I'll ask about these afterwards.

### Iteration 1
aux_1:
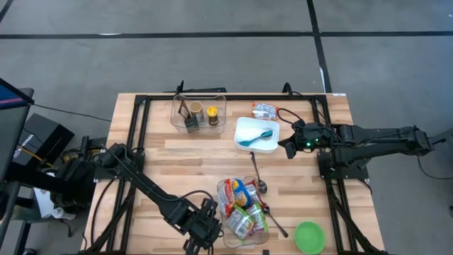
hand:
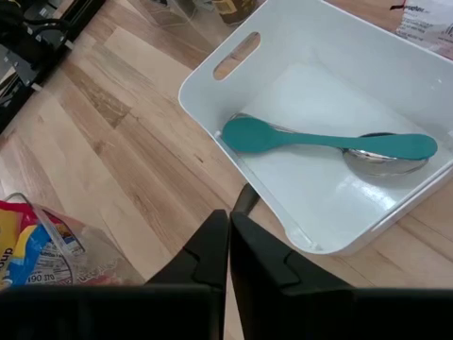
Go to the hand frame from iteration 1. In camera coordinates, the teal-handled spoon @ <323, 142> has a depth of 11 in.
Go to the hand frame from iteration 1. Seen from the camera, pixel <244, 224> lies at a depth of 4 in.

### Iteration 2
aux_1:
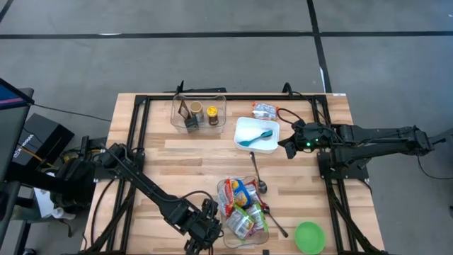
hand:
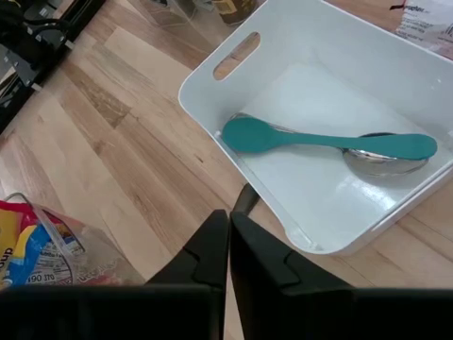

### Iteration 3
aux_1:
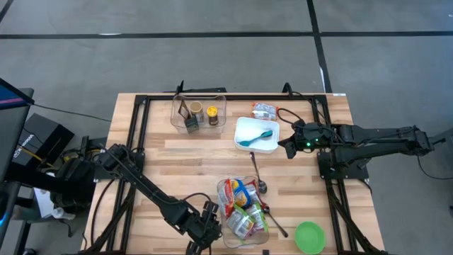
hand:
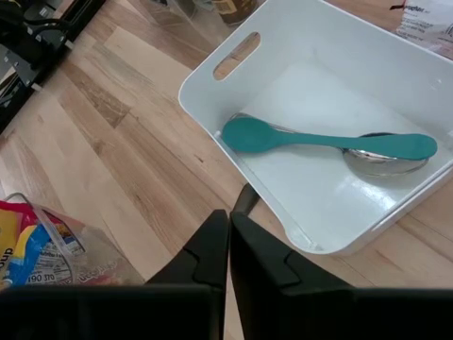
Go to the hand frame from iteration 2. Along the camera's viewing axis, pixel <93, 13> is 23 in out.
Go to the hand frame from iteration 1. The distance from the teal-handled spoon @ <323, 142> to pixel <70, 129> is 16 in.
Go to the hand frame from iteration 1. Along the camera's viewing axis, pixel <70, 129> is 19 in out.
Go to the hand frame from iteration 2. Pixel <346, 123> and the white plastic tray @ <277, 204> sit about 4 in from each other.
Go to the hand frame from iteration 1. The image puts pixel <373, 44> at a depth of 9 in.
